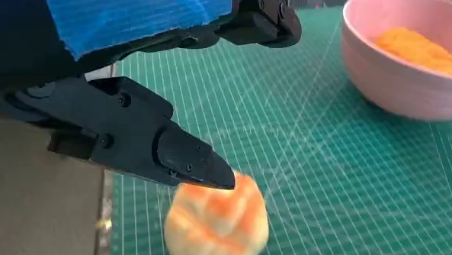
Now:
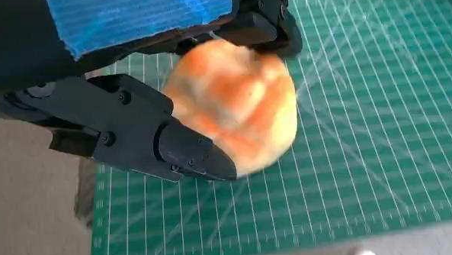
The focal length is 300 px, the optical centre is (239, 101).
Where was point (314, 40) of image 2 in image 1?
[272, 158]
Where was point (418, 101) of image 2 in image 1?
[349, 198]
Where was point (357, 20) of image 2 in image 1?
[300, 142]
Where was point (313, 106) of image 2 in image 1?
[277, 208]
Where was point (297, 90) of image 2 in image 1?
[264, 197]
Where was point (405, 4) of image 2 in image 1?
[331, 128]
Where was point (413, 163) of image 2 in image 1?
[352, 246]
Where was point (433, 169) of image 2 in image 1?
[367, 249]
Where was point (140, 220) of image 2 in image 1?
out of view
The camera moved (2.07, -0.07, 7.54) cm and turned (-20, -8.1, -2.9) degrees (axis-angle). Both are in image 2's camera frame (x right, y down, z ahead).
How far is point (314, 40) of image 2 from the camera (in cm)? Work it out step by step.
Same point in image 1: (272, 158)
Lens distortion: small
Without the rotation = (272, 158) rotated by (20, 8.1, 2.9) degrees = (316, 55)
Parallax in y = 55 - 40 = 15 px
Pixels from centre = 55 - 101 = -46 px
Depth = (focal length * move down - pixels from centre * move ahead) / parallax = (300 * (-0.07) - (-46) * 7.54) / 15 = (-21 - (-346.84)) / 15 = 325.84 / 15 = 21.7 cm
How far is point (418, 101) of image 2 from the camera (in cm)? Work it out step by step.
Same point in image 1: (349, 198)
Lens distortion: small
Without the rotation = (349, 198) rotated by (20, 8.1, 2.9) degrees = (390, 99)
Parallax in x = 390 - 418 = -28 px
Pixels from centre = 390 - 239 = 151 px
Depth = (focal length * move right - pixels from centre * move ahead) / parallax = (300 * 2.07 - 151 * 7.54) / (-28) = (621 - 1138.54) / (-28) = -517.54 / (-28) = 18.5 cm
